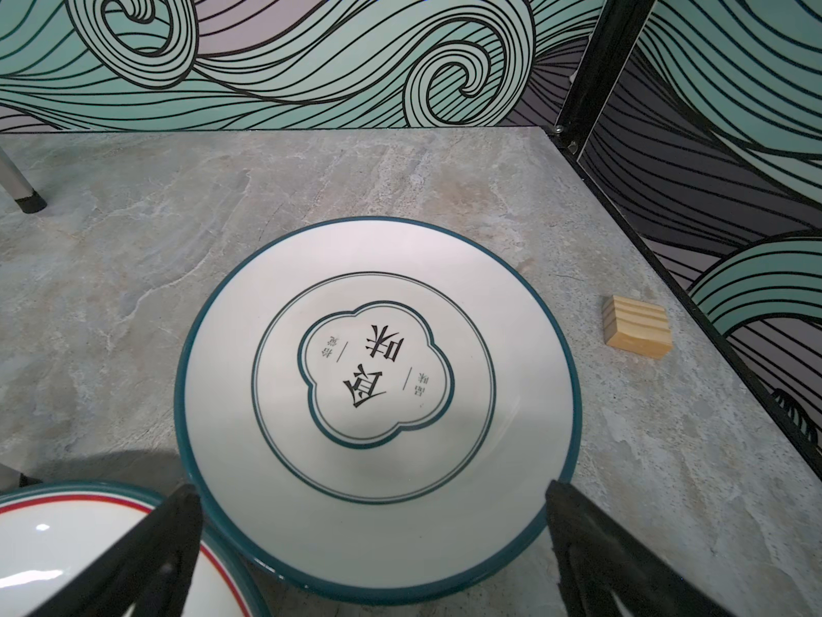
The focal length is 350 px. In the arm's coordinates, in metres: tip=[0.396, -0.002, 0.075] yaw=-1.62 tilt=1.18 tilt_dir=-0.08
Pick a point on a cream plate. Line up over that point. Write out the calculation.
Cream plate: at (376, 403)
Spot straight below the gripper: (361, 541)
Gap right in the picture ≈ 0.008 m
Gap up in the picture ≈ 0.058 m
Picture right, in the arm's axes = (cos(yaw), sin(yaw)) = (cos(-1.62), sin(-1.62)) = (-0.049, -0.999)
Picture up, in the arm's axes = (-sin(yaw), cos(yaw)) = (0.999, -0.049)
Move = gap right * picture right + gap up * picture up = 0.008 * (-0.049, -0.999) + 0.058 * (0.999, -0.049) = (0.058, -0.011) m
Goal = tip + move = (0.396, -0.002) + (0.058, -0.011) = (0.454, -0.013) m
Length of the move = sqrt(0.058^2 + (-0.011)^2) = 0.059 m
Lined up before the move (within 0.02 m)? 0.059 >= 0.02, so no
